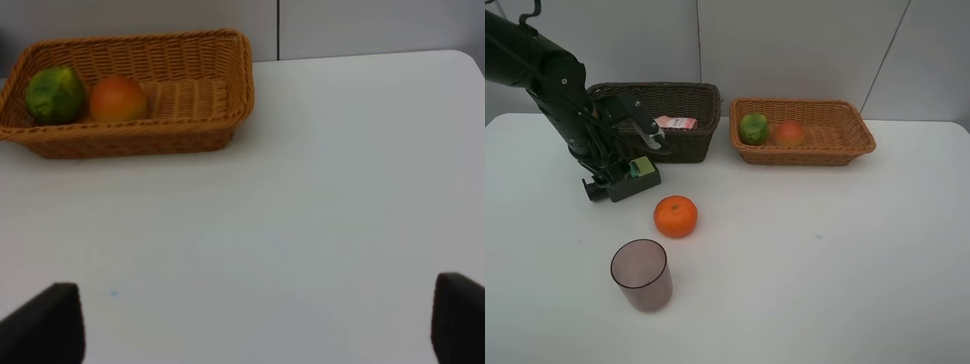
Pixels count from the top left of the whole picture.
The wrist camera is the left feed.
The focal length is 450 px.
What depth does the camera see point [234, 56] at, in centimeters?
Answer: Approx. 60.0 centimeters.
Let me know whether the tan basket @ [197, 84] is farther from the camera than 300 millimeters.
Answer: Yep.
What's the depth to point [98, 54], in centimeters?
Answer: Approx. 61.4 centimeters.
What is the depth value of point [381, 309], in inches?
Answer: Approx. 15.6 inches.
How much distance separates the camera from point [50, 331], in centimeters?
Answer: Approx. 10.2 centimeters.
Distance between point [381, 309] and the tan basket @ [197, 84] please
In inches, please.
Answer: Approx. 15.1 inches.
